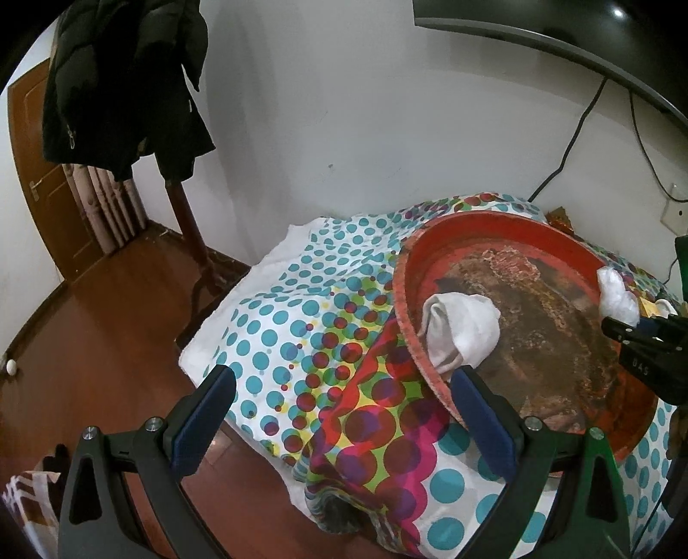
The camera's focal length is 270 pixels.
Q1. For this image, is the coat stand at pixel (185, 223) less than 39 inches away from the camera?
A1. yes

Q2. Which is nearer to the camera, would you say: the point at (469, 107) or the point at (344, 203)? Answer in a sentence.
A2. The point at (469, 107) is closest.

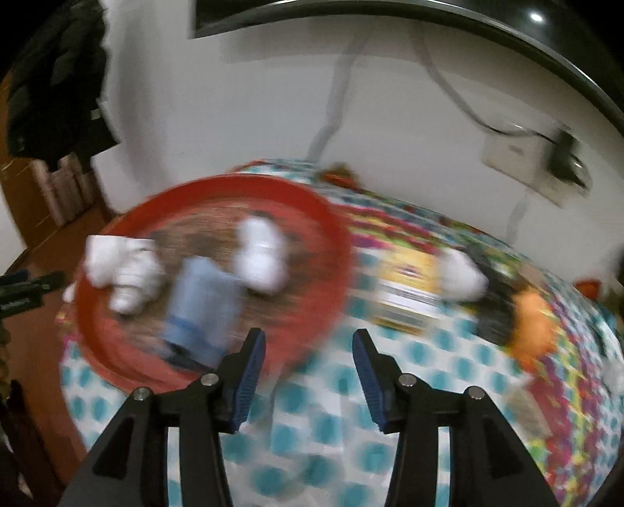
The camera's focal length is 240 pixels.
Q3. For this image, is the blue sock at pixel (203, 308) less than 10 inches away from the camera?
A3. yes

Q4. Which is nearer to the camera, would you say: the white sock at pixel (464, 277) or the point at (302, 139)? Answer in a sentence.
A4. The white sock at pixel (464, 277) is closest.

